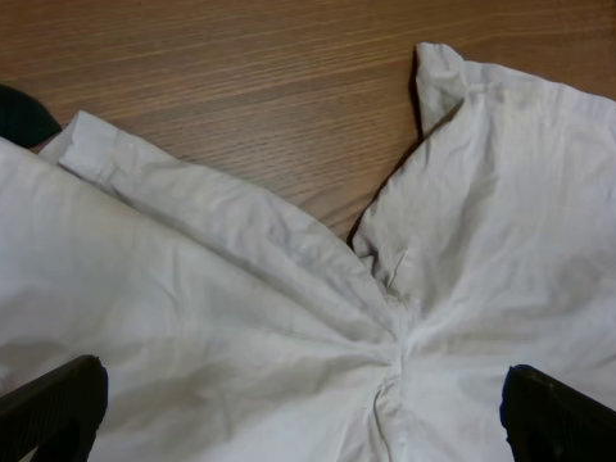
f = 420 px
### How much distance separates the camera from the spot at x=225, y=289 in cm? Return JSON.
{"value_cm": 30.4}

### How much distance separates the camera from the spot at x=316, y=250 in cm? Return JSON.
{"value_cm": 32.5}

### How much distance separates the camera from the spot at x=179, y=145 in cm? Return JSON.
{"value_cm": 31.6}

